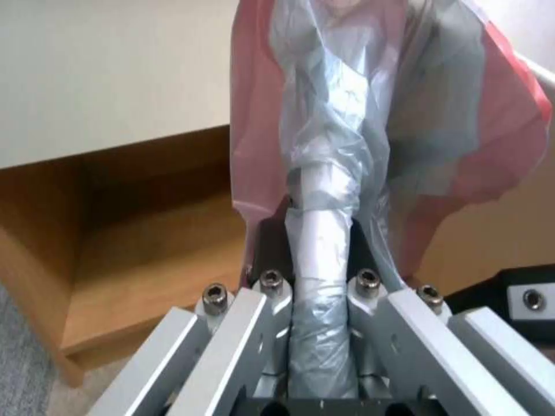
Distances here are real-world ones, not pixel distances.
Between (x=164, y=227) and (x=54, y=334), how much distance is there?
0.667 feet

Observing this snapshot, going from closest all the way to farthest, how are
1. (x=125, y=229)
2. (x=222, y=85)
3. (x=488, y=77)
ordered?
(x=488, y=77) < (x=222, y=85) < (x=125, y=229)

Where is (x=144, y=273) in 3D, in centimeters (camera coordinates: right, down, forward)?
(-21.4, 7.7, 45.3)

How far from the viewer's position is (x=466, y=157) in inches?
5.06

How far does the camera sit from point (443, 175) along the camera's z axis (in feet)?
0.456

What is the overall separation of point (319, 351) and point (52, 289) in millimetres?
431

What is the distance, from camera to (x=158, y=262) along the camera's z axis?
0.469 meters

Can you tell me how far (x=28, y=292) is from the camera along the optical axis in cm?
32.8

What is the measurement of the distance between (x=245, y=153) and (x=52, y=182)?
0.435 m

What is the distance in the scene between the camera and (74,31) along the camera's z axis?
218mm

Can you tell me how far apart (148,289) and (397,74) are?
1.400 ft

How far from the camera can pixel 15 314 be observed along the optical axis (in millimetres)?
485

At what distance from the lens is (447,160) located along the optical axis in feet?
0.435

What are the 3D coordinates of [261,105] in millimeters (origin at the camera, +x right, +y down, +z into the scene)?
(-7, -35, 125)

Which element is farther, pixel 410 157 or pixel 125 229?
pixel 125 229

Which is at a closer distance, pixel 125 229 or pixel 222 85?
pixel 222 85

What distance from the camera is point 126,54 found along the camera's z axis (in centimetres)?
23.8

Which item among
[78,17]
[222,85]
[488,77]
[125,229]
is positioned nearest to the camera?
[488,77]

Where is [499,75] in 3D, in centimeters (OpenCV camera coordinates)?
(8.5, -3.9, 10.7)

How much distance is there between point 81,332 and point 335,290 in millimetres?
426

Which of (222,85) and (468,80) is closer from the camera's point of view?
(468,80)

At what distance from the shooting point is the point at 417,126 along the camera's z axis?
0.424ft

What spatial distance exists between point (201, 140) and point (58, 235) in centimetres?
29.6
